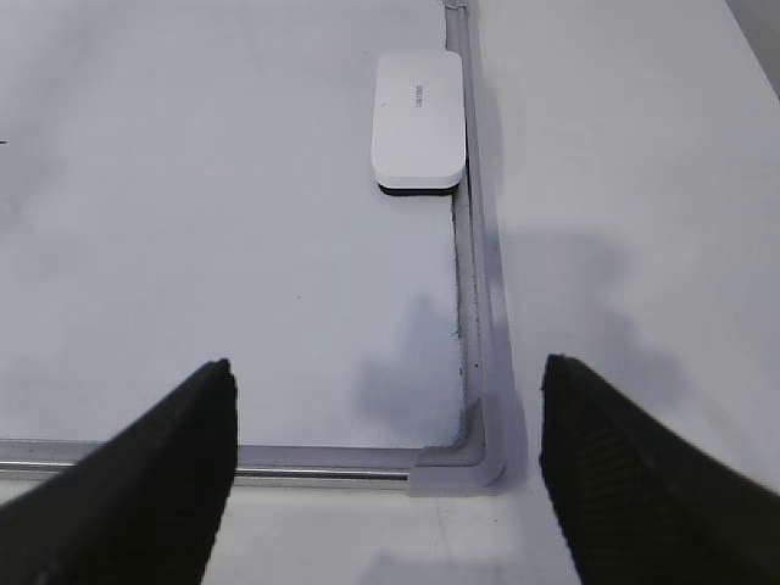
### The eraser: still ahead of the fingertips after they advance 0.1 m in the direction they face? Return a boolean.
true

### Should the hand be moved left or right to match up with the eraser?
For the eraser, it's right.

